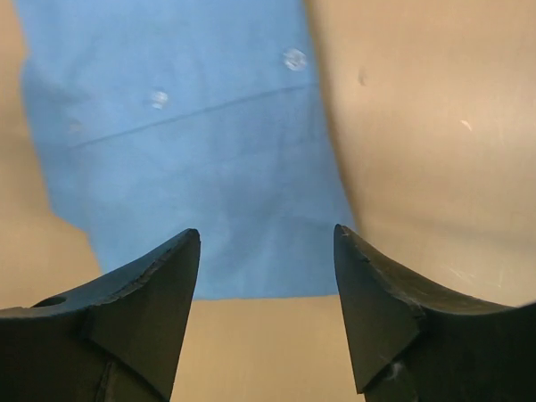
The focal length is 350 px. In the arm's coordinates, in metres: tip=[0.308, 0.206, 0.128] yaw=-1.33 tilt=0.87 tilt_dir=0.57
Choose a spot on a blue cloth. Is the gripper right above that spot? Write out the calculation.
Blue cloth: pixel (172, 94)
Spot straight below the gripper: (318, 210)
Error right in the picture: about -0.098 m
Error up in the picture: about 0.081 m
Picture right, in the arm's axes = (cos(yaw), sin(yaw)) = (cos(-1.33), sin(-1.33)) = (0.238, -0.971)
Picture up, in the arm's axes = (-sin(yaw), cos(yaw)) = (0.971, 0.238)
Move = error right * picture right + error up * picture up = -0.098 * (0.238, -0.971) + 0.081 * (0.971, 0.238) = (0.055, 0.114) m
New position = tip + move = (0.308, 0.206) + (0.055, 0.114) = (0.363, 0.320) m
Distance to move = sqrt(0.055^2 + 0.114^2) = 0.127 m
Lined up (within 0.02 m)? 0.127 >= 0.02, so no
